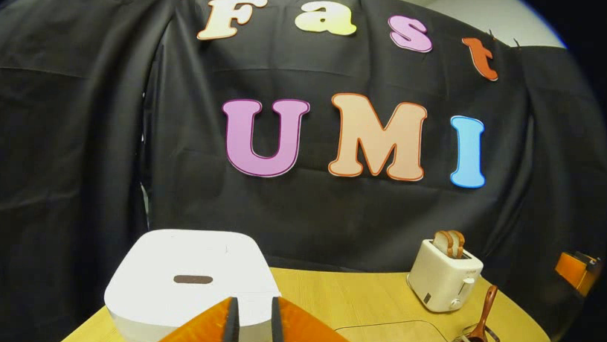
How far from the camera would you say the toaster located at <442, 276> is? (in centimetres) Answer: The depth is 43.9 cm.
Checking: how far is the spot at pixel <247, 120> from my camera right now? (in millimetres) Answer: About 734 mm from the camera.
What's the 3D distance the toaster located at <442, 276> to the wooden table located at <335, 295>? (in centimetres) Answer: It's about 27.3 cm.
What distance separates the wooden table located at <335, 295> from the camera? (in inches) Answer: Maybe 19.8 in.
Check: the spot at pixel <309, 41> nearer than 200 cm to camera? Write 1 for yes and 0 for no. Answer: 1
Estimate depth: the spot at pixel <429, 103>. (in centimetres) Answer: Its depth is about 69.5 cm.
